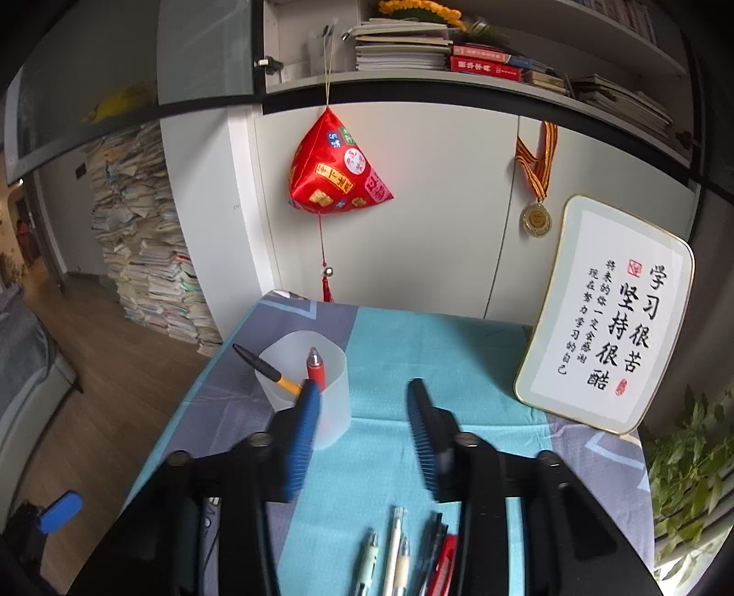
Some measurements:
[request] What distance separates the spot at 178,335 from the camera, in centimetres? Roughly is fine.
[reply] Around 111 cm
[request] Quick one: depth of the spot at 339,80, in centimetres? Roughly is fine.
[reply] Around 40 cm
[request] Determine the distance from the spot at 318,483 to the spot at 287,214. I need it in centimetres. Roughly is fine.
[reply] Around 54 cm
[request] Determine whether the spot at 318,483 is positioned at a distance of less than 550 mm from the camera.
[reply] Yes
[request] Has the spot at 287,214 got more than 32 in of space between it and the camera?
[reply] No
